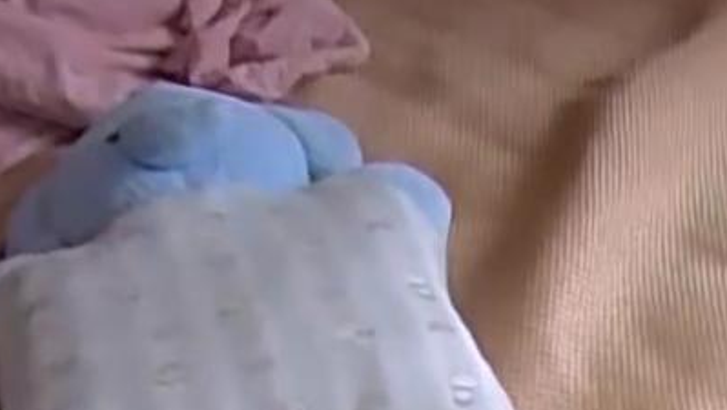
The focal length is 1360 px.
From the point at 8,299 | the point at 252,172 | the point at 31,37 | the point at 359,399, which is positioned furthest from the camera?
the point at 31,37

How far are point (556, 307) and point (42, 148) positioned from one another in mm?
522

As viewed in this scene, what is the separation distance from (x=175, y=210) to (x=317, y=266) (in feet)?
0.422

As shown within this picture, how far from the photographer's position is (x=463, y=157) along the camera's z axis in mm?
1339

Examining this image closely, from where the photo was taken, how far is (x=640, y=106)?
1.224 metres

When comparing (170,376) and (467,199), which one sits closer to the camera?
(170,376)

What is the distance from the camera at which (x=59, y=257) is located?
1.084 m

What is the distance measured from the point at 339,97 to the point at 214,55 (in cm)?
13.4

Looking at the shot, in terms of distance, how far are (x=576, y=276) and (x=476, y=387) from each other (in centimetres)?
19.6

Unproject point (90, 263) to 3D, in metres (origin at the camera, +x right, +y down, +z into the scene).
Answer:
(-0.205, 0.044, 1.064)

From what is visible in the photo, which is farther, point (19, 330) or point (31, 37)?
point (31, 37)

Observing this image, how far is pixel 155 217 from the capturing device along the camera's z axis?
109.0 centimetres

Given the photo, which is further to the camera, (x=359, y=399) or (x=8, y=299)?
(x=8, y=299)

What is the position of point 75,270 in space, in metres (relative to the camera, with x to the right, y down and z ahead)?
(-0.215, 0.049, 1.064)

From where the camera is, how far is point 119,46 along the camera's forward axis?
54.02 inches

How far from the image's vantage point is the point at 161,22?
4.535 feet

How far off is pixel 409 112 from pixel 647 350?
405mm

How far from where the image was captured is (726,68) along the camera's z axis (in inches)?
50.63

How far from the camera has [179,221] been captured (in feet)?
3.558

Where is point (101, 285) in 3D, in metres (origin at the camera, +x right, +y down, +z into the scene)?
(-0.192, 0.059, 1.038)

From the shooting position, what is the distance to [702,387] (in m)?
1.055

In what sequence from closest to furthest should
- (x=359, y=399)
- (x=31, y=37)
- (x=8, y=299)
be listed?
(x=359, y=399) < (x=8, y=299) < (x=31, y=37)

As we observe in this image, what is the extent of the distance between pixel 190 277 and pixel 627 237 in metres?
0.354
